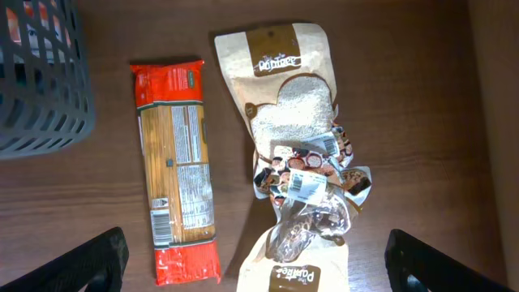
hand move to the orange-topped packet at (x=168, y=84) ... left: 0.117 m, then up: 0.001 m, then forward: 0.270 m
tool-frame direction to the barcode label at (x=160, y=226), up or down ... down
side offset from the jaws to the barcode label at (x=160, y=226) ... left: 0.122 m
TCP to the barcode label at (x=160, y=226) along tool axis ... 0.185 m
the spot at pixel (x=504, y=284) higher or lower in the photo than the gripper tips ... lower
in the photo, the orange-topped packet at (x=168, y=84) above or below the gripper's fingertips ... above
